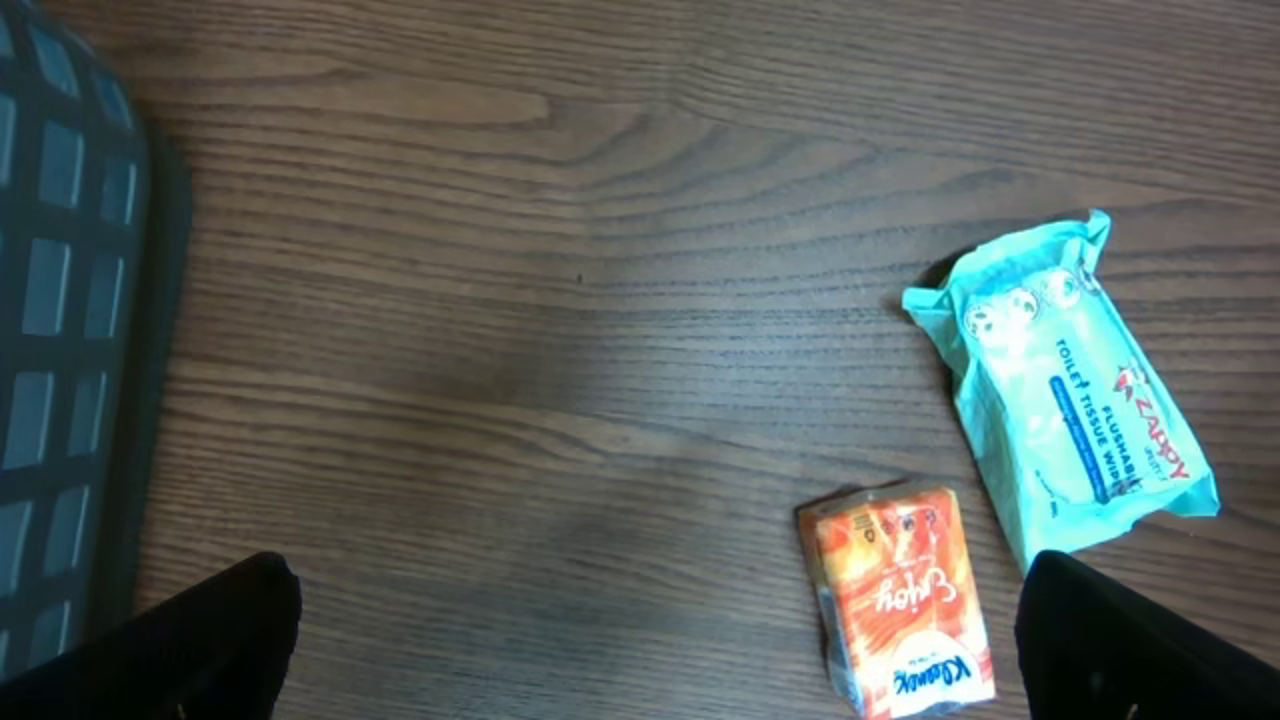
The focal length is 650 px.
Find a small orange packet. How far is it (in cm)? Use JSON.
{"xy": [901, 597], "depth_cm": 22.6}
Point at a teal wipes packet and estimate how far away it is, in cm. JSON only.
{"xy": [1071, 391], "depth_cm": 22.8}
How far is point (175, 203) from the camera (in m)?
0.237
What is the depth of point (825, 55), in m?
0.260
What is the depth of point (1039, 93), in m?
0.261
